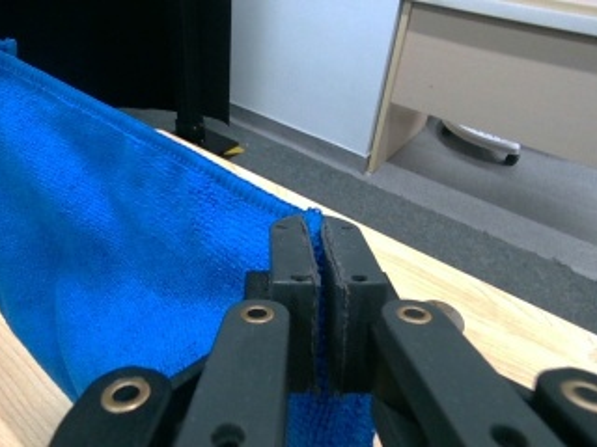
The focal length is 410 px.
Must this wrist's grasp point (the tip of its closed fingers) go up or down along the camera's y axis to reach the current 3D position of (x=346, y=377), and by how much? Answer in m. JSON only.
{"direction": "down", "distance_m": 0.023}

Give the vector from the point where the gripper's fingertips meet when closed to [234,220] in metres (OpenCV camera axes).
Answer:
(-0.021, -0.007, 0.007)

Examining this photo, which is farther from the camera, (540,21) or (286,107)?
(286,107)

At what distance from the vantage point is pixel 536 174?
180.6 cm

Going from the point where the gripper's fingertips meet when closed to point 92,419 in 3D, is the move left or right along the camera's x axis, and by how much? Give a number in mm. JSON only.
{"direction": "left", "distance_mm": 28}

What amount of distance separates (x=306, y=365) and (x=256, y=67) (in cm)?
188.7

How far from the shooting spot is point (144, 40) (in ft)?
5.026

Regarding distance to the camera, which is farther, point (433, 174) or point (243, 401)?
point (433, 174)

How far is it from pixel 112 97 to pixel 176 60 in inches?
11.45

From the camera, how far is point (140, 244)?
0.524 feet

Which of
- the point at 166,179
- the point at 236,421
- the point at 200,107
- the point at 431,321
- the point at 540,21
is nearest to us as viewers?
the point at 236,421

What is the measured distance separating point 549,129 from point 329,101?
779 millimetres

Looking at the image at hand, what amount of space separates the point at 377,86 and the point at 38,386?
4.702ft

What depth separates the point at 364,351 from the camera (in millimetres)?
77

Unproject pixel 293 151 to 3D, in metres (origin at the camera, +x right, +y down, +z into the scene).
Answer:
(-0.024, -0.321, 1.820)

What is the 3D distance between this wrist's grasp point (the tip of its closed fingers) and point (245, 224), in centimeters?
1.9

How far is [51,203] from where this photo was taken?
0.178 m

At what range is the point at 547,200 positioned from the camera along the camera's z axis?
1.665m

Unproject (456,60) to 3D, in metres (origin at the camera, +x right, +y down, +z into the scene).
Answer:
(0.510, -0.530, 1.342)

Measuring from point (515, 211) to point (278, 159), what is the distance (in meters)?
0.956

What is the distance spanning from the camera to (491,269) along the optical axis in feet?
4.388

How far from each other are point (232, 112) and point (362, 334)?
2.053 m

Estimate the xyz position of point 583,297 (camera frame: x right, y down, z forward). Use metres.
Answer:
(0.863, 0.225, 1.277)

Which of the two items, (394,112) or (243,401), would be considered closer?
(243,401)

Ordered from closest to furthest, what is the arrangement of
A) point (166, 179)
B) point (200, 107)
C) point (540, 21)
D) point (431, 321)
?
point (431, 321) → point (166, 179) → point (540, 21) → point (200, 107)

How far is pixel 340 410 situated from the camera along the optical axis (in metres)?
0.090

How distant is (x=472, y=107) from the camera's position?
1.387 metres
